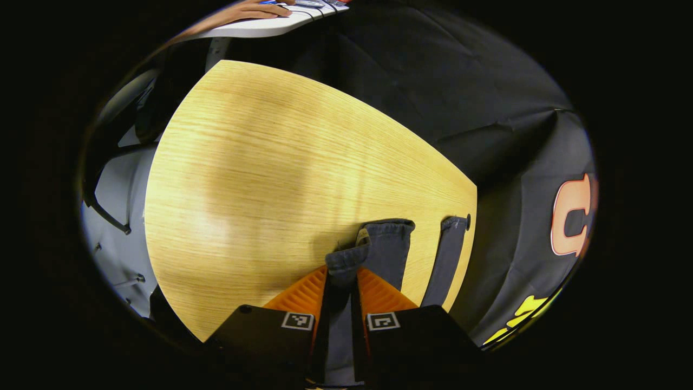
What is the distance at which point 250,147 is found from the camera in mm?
110

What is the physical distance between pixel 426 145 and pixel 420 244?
19.3 centimetres

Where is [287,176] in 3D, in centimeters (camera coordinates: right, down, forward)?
(-4.5, -1.8, 12.9)

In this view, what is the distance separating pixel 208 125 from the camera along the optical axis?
8.6cm

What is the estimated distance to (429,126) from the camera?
60.3 cm

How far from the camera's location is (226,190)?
100 mm

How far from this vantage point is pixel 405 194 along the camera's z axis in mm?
223

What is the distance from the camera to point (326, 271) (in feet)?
0.43

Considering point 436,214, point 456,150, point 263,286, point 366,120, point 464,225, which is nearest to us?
point 263,286

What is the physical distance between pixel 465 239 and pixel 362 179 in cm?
47.0

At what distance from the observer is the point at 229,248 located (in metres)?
0.10

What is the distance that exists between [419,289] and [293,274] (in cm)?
25.2

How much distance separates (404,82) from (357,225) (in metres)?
0.65

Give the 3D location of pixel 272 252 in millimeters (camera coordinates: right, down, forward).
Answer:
(-56, 48, 119)

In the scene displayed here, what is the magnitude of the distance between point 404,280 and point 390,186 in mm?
164

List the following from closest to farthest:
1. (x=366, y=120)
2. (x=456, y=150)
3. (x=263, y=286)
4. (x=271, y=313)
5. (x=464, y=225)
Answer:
(x=271, y=313) → (x=263, y=286) → (x=366, y=120) → (x=464, y=225) → (x=456, y=150)

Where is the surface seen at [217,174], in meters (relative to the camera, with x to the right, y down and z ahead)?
(-0.088, -0.018, 0.095)

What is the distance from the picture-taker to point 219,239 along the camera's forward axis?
9.5cm

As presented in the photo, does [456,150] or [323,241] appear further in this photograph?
[456,150]

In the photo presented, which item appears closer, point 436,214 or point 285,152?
point 285,152

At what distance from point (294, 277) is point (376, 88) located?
2.455 ft

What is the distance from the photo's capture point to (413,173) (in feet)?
0.78

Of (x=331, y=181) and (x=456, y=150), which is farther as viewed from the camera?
(x=456, y=150)
